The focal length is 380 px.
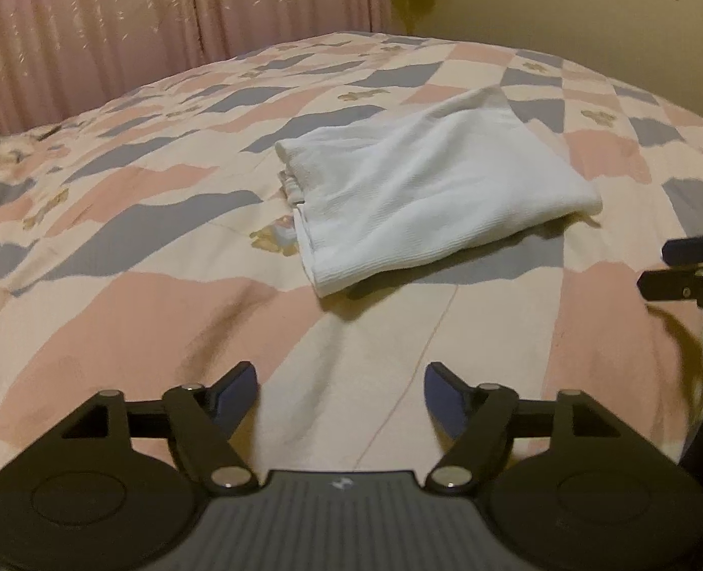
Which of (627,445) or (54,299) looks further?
(54,299)

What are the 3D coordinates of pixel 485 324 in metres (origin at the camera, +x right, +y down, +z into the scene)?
(0.067, 0.020, 0.180)

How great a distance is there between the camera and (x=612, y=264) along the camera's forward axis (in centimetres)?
20.1

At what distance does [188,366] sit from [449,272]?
15.1cm

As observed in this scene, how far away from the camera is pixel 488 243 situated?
0.23 m

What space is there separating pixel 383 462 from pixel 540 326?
10.5cm

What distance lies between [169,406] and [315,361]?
0.09 metres

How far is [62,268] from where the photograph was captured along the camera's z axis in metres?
0.23

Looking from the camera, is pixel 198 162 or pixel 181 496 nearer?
pixel 181 496

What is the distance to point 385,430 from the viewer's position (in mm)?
143

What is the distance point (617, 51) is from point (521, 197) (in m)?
1.84

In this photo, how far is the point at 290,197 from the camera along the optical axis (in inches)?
10.45

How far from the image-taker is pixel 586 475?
0.05 meters

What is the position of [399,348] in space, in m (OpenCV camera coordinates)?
(0.023, 0.030, 0.174)

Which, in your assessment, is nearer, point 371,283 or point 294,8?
point 371,283

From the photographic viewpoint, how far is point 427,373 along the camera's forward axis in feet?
0.44

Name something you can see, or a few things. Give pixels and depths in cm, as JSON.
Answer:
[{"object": "white ribbed garment", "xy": [431, 193], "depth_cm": 24.6}, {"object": "patchwork quilt", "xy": [148, 239], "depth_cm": 23.4}]

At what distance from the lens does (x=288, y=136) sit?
1.383 ft
